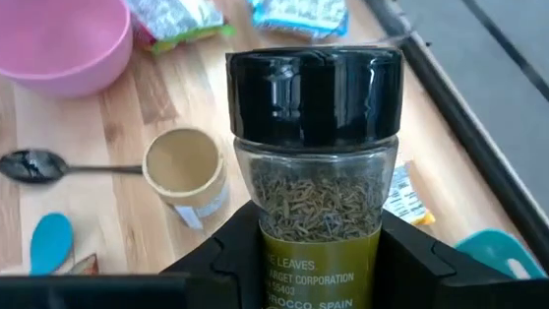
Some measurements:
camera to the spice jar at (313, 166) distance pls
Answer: about 6.7 cm
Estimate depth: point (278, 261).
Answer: about 7.5 cm
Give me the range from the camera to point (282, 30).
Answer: about 40.8 cm
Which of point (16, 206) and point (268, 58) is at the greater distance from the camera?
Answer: point (16, 206)
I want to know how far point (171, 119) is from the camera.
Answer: about 38.0 cm
